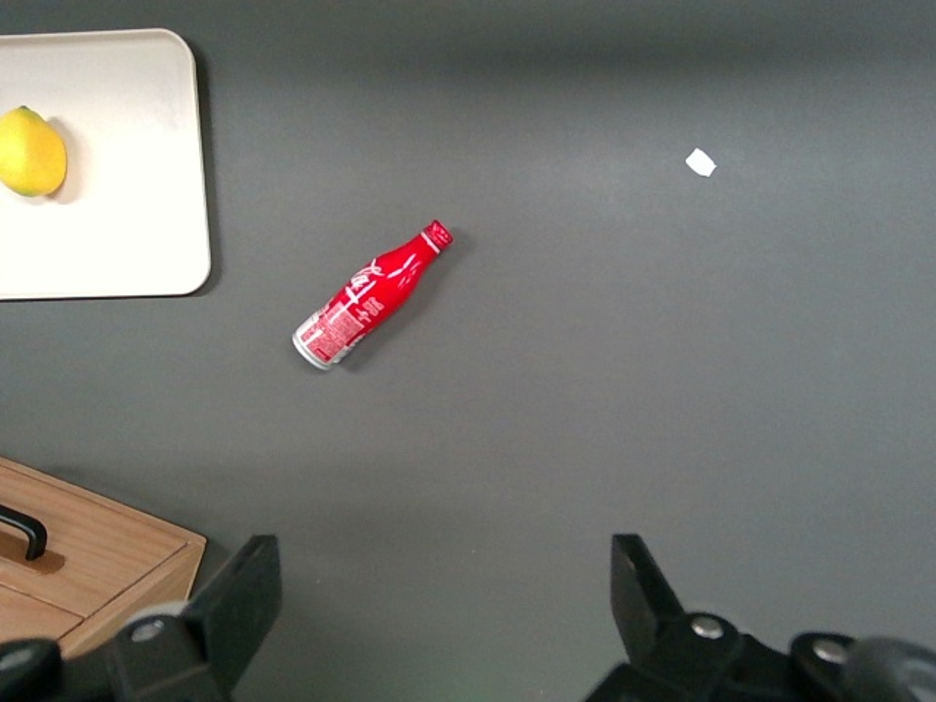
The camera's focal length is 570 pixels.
the bottle target offset from fingertips: 0.08 m left; 0.07 m up; 0.40 m forward
